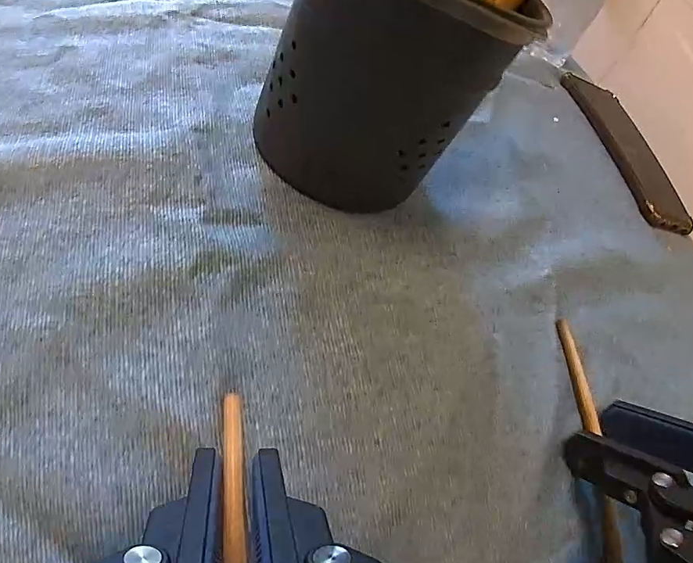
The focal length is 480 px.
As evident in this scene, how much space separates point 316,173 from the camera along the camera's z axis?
0.570 ft

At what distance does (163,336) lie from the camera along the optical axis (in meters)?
0.133

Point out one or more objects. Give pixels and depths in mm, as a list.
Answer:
- dark perforated utensil holder [382, 84]: 139 mm
- towel [6, 209]: 133 mm
- thin wooden stick [231, 424]: 124 mm
- dark flat phone-like slab [633, 154]: 347 mm

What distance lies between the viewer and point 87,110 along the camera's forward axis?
0.554 feet

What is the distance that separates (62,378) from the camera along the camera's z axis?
114 mm

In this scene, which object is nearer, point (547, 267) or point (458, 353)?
point (458, 353)

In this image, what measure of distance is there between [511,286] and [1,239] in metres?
0.199

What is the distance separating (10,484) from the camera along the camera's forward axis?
9.4 centimetres

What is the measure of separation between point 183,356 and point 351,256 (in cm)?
7.2

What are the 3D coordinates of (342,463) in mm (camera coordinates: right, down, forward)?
(0, 53, 134)

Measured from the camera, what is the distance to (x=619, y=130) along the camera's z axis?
0.361 metres

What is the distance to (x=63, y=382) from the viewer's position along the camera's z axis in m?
0.114

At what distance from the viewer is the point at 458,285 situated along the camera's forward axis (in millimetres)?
190

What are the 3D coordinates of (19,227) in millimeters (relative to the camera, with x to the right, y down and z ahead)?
(-106, -21, 132)

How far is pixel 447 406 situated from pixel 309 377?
5.1cm

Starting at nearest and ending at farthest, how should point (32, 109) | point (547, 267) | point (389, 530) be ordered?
point (389, 530) < point (32, 109) < point (547, 267)

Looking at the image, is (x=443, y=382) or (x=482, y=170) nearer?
(x=443, y=382)

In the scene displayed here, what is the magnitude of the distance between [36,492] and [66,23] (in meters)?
0.230
